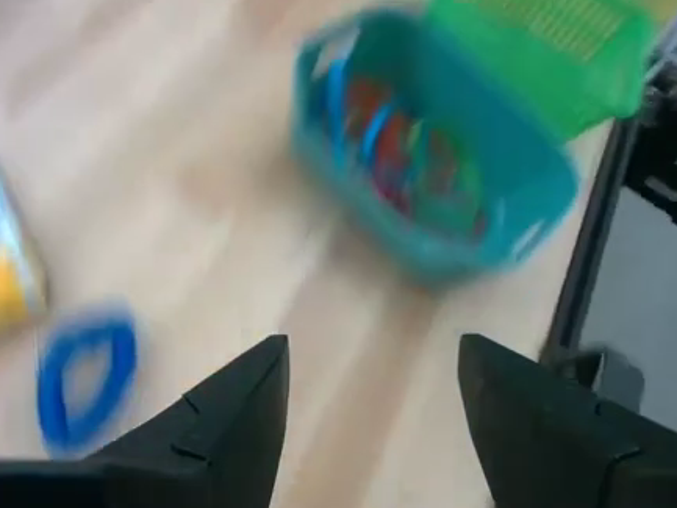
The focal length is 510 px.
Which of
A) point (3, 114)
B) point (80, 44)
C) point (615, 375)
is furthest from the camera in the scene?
point (80, 44)

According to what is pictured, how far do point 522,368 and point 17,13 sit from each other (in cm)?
32.7

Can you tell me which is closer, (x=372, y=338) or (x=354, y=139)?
(x=372, y=338)

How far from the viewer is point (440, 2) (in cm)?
31.1

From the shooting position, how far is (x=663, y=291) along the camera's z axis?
1.473m

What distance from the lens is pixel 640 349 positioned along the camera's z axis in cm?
136.8

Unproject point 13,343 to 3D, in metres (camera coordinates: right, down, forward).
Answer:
(-0.142, 0.039, 0.217)

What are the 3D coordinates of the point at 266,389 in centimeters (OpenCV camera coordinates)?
(-1.1, 2.2, 8.0)

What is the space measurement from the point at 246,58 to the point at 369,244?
0.141 metres

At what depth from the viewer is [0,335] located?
0.711 ft

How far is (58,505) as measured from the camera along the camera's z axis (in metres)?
0.035

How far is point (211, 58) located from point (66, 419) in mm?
216

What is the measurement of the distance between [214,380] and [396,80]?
275 mm

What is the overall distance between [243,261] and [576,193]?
177 mm

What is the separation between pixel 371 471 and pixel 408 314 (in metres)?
0.083

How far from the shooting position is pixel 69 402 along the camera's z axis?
212 millimetres

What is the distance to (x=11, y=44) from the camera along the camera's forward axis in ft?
0.898

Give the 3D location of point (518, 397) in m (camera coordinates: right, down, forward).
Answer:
(0.029, 0.023, 0.080)

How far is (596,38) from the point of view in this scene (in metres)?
0.384

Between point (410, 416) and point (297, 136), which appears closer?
point (410, 416)

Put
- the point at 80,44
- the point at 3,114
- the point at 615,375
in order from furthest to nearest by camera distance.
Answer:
the point at 80,44, the point at 3,114, the point at 615,375

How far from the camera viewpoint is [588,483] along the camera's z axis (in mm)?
64

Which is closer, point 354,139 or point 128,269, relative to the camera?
point 128,269
